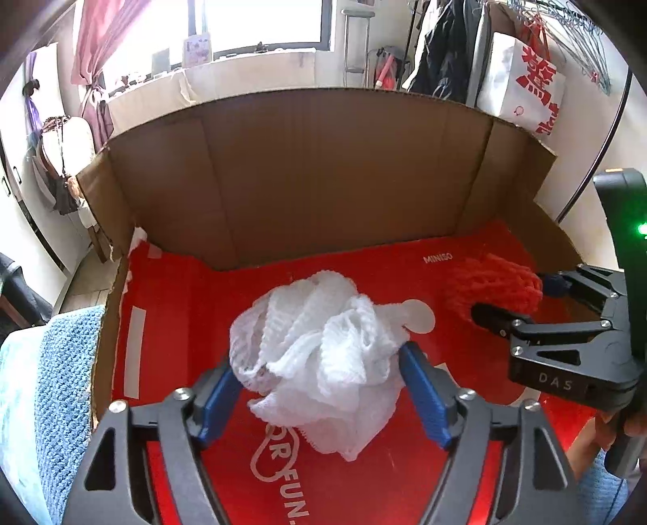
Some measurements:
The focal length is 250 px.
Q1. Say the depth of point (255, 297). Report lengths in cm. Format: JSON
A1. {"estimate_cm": 18.9}

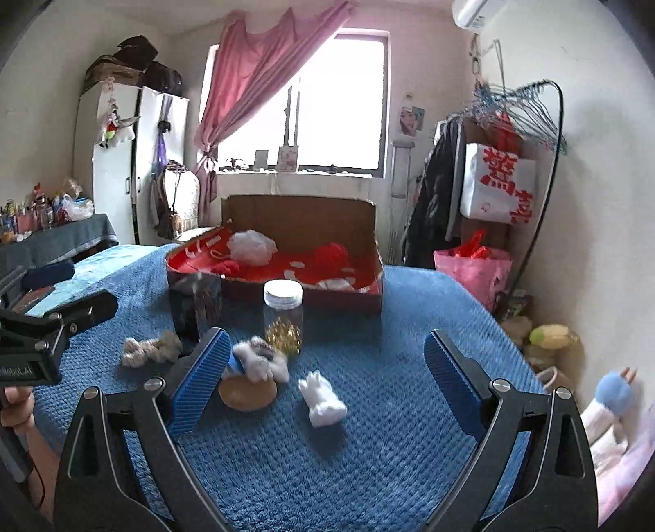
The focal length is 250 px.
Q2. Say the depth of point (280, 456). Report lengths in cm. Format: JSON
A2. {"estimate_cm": 14.9}

